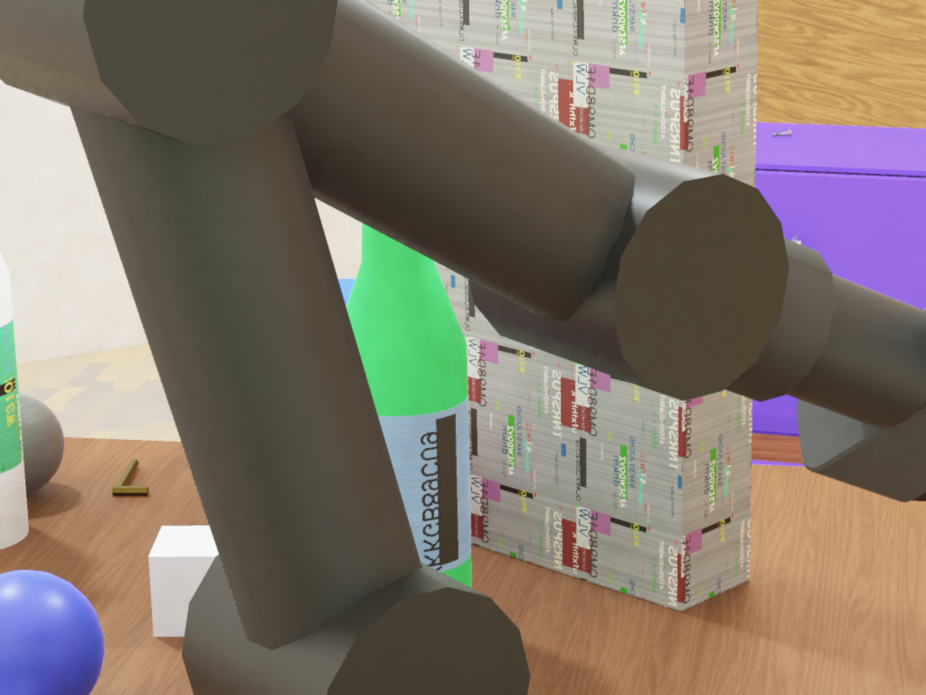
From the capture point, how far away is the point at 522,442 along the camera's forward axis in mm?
1179

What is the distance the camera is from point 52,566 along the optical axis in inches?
47.35

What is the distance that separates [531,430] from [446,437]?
0.118 metres

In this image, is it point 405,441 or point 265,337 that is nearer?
point 265,337

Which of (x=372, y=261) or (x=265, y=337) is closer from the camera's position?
(x=265, y=337)

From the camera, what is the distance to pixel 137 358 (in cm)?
478.1

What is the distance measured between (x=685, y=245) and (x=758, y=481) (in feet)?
1.768

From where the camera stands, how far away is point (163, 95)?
620mm

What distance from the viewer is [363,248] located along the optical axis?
3.460ft

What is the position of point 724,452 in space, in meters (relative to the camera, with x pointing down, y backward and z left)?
(0.049, -1.132, -0.123)

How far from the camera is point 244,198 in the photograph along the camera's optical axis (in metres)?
0.656

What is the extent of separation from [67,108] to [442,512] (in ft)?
12.256

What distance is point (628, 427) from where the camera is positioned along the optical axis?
3.698ft

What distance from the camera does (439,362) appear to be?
1.051 metres

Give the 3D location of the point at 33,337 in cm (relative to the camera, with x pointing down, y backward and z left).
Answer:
(-1.9, -476.9, 84.9)

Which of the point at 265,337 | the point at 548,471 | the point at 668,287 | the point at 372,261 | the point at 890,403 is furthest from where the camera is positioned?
the point at 548,471

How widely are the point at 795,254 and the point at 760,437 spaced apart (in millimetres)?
2109

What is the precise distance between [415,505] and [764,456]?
1908 millimetres

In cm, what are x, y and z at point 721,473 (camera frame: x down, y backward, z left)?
(5.9, -113.3, -12.1)

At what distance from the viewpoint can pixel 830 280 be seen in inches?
33.03

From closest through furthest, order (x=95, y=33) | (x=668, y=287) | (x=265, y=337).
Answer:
(x=95, y=33) → (x=265, y=337) → (x=668, y=287)
